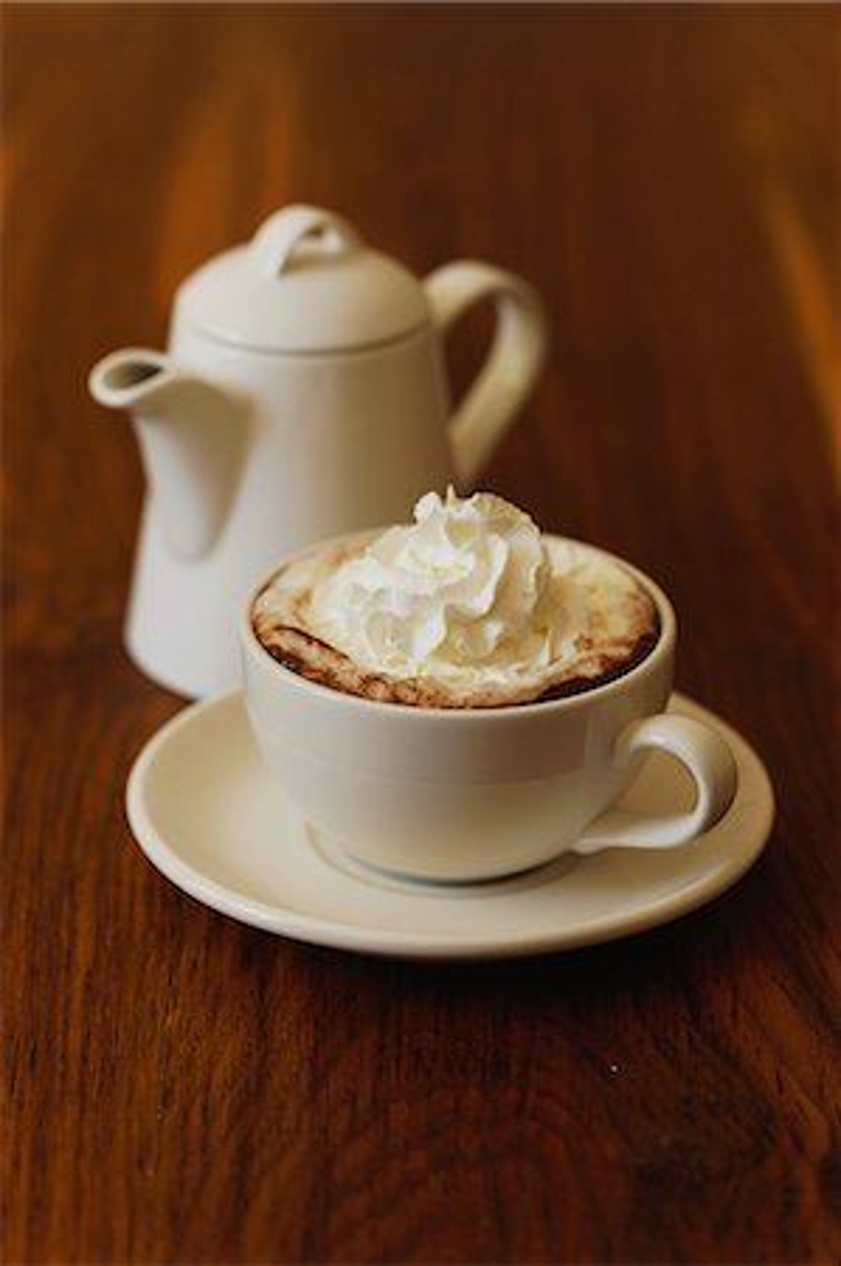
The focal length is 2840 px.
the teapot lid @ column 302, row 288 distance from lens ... 0.808 m
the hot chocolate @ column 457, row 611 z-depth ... 0.666 m
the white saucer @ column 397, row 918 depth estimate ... 0.680 m
